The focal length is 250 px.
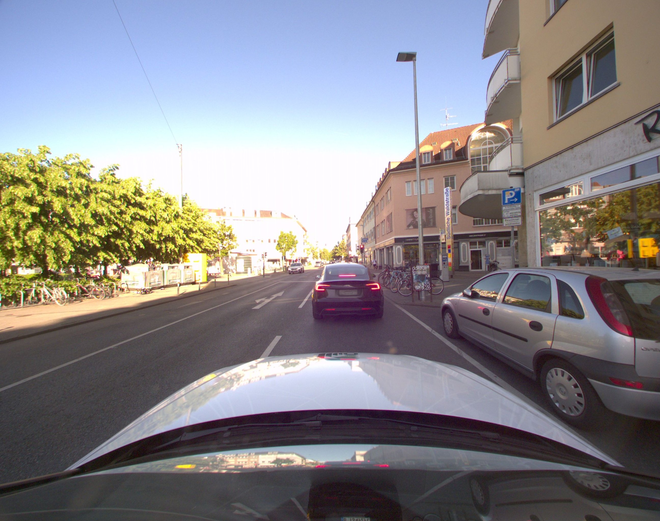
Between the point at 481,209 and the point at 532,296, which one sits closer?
the point at 532,296

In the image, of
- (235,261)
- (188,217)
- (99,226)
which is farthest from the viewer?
(235,261)

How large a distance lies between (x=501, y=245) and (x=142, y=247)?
32.8m

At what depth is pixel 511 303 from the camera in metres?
3.09

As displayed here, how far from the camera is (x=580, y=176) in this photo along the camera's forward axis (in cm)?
669

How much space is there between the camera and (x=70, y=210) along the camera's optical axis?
11.0m

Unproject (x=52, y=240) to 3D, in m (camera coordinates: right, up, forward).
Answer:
(-11.45, 0.76, 10.00)

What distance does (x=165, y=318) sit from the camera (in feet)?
24.0

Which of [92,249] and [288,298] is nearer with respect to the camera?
[288,298]

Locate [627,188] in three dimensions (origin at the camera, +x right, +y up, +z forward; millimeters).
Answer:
(6681, 1584, 5636)

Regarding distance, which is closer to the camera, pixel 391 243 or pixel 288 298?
pixel 288 298

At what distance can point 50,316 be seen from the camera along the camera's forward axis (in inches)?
324

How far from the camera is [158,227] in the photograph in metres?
16.2

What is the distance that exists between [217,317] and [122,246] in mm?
11990

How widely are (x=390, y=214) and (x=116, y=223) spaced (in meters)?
24.3

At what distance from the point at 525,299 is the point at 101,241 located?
1748 cm

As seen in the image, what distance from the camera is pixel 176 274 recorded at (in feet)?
55.1

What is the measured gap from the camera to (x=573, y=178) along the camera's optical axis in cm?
689

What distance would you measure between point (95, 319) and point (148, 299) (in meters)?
4.08

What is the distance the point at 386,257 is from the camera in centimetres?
3236

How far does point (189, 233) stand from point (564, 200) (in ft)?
72.8

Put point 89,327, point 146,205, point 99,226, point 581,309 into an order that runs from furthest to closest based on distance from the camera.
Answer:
point 146,205 → point 99,226 → point 89,327 → point 581,309

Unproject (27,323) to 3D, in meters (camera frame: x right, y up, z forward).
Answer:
(-9.04, -1.88, 7.27)
